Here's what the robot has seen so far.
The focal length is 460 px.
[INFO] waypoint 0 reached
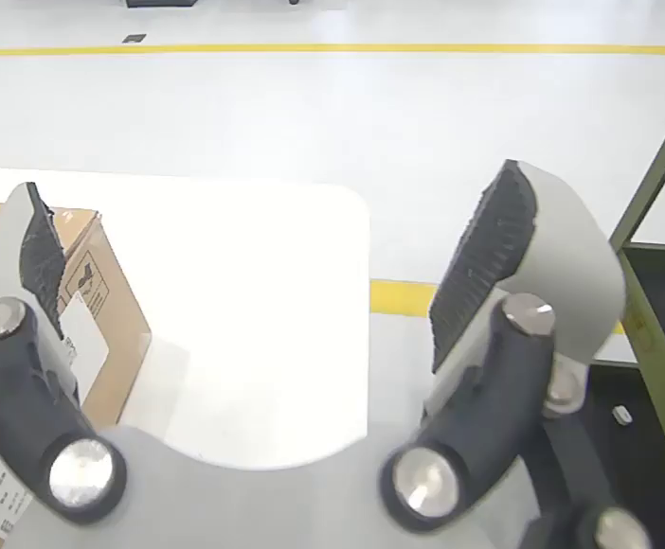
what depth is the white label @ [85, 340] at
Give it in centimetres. From the lens, the white label @ [85, 340] is about 31.2cm away.
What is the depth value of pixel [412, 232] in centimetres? From the viewpoint of this photo, pixel [412, 232] is 135.4cm away.
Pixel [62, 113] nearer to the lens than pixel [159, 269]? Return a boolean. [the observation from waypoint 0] False
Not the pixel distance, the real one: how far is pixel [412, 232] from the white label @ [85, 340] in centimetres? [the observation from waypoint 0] In the real scene, pixel [412, 232] and the white label @ [85, 340] are separated by 112.6cm, point to point.
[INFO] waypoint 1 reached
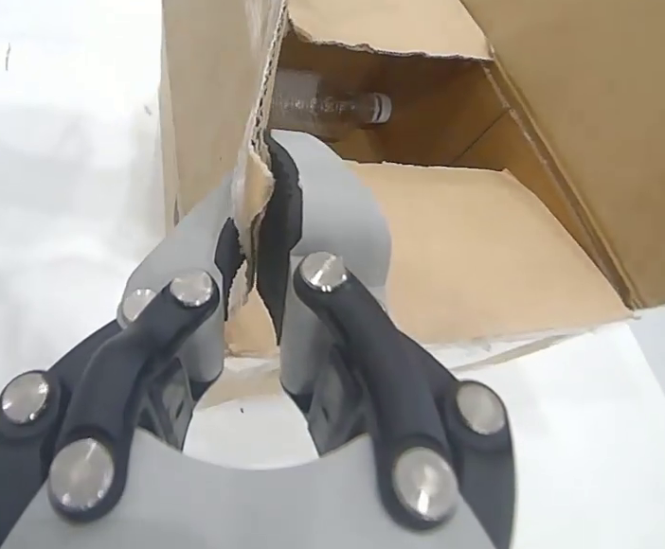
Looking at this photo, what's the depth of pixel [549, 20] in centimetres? From the viewpoint of this photo, pixel [549, 20] is 29.3cm away.
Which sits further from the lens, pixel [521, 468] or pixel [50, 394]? Out of pixel [50, 394] and pixel [521, 468], the one further from the camera is pixel [521, 468].
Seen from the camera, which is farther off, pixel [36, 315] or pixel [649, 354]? Comparing pixel [36, 315] with pixel [649, 354], the object at greater depth is pixel [649, 354].
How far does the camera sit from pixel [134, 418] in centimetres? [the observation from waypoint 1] By my estimate, pixel [134, 418] is 6.8cm from the camera.
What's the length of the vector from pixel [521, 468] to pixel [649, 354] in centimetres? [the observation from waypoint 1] Measured point to point, pixel [521, 468] and pixel [649, 354] are 118.8cm apart.
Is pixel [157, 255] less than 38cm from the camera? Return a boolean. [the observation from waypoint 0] False
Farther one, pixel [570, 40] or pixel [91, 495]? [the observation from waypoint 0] Looking at pixel [570, 40] and pixel [91, 495], the one further back is pixel [570, 40].
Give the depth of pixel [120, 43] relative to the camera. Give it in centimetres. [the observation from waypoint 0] The photo places pixel [120, 43] at a depth of 214.2cm.
